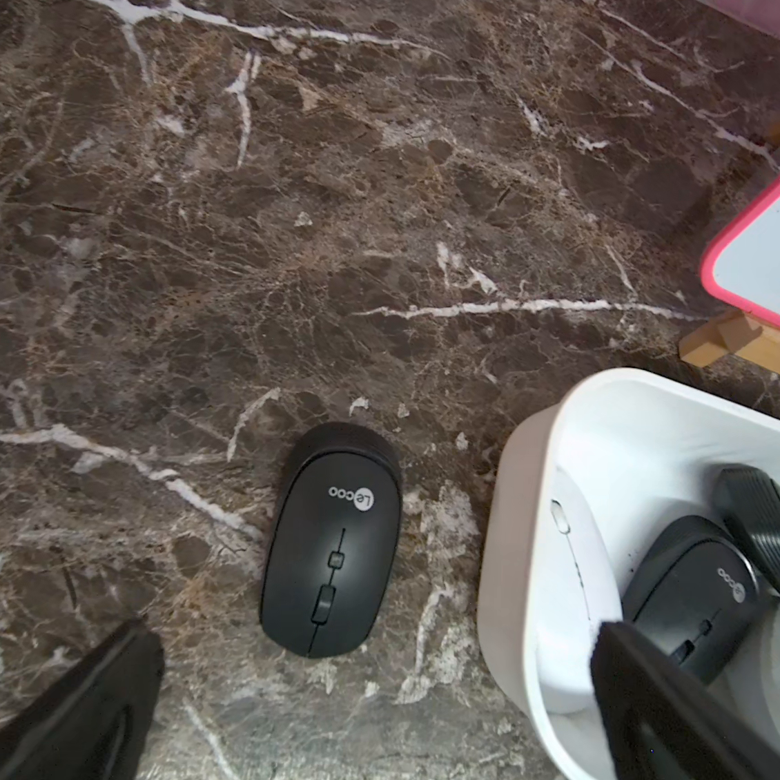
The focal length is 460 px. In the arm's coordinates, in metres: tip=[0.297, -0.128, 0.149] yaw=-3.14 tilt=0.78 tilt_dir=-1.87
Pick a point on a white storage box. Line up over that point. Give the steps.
White storage box: pixel (637, 433)
Spot straight below the gripper: (302, 578)
Error right in the picture ≈ 0.192 m
Error up in the picture ≈ 0.068 m
Picture right, in the arm's axes = (cos(yaw), sin(yaw)) = (cos(-3.14), sin(-3.14)) = (-1.000, -0.002)
Picture up, in the arm's axes = (-sin(yaw), cos(yaw)) = (0.002, -1.000)
Move = error right × picture right + error up × picture up = 0.192 × (-1.000, -0.002) + 0.068 × (0.002, -1.000) = (-0.192, -0.068) m
New position = tip + move = (0.297, -0.128) + (-0.192, -0.068) = (0.105, -0.196) m
Length of the move = √((-0.192)² + (-0.068)²) = 0.204 m
Lined up before moving (within 0.02 m)? 0.204 ≥ 0.02, so no
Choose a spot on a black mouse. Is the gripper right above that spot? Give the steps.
Black mouse: pixel (338, 502)
Spot straight below the gripper: (302, 578)
Error right in the picture ≈ 0.013 m
Error up in the picture ≈ 0.029 m
Picture right, in the arm's axes = (cos(yaw), sin(yaw)) = (cos(-3.14), sin(-3.14)) = (-1.000, -0.002)
Picture up, in the arm's axes = (-sin(yaw), cos(yaw)) = (0.002, -1.000)
Move = error right × picture right + error up × picture up = 0.013 × (-1.000, -0.002) + 0.029 × (0.002, -1.000) = (-0.013, -0.029) m
New position = tip + move = (0.297, -0.128) + (-0.013, -0.029) = (0.284, -0.157) m
Length of the move = √((-0.013)² + (-0.029)²) = 0.032 m
Lined up (within 0.02 m)? 0.032 ≥ 0.02, so no
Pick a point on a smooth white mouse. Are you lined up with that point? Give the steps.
Smooth white mouse: pixel (582, 600)
Spot straight below the gripper: (302, 578)
Error right in the picture ≈ 0.130 m
Error up in the picture ≈ -0.012 m
Picture right, in the arm's axes = (cos(yaw), sin(yaw)) = (cos(-3.14), sin(-3.14)) = (-1.000, -0.002)
Picture up, in the arm's axes = (-sin(yaw), cos(yaw)) = (0.002, -1.000)
Move = error right × picture right + error up × picture up = 0.130 × (-1.000, -0.002) + (-0.012) × (0.002, -1.000) = (-0.130, 0.012) m
New position = tip + move = (0.297, -0.128) + (-0.130, 0.012) = (0.167, -0.116) m
Length of the move = √((-0.130)² + 0.012²) = 0.131 m
Lined up (within 0.02 m)? 0.131 ≥ 0.02, so no
